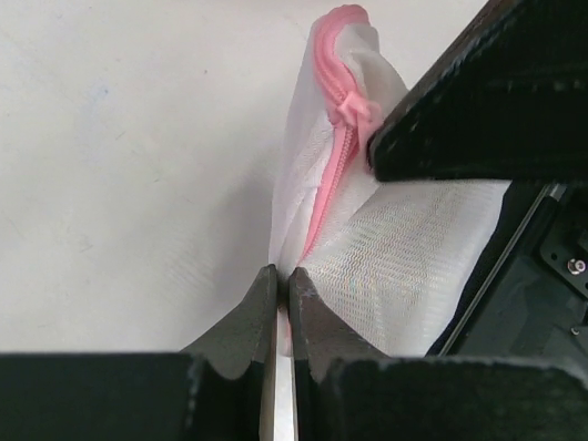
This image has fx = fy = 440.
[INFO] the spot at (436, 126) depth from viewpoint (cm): 11.3
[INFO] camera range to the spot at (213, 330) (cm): 9.0
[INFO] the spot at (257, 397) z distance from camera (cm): 6.2
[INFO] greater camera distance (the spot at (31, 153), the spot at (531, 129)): spot at (31, 153)
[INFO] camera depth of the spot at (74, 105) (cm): 31.8
